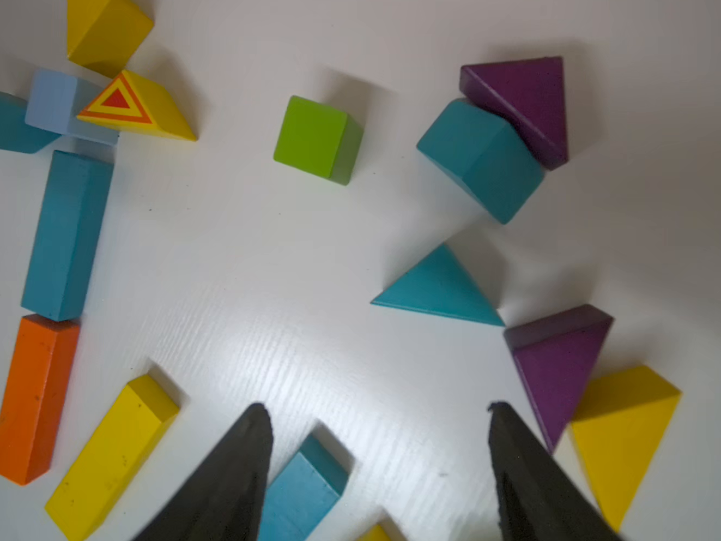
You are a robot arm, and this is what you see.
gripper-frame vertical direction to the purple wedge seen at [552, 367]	Down
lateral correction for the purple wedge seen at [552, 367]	Right by 70 millimetres
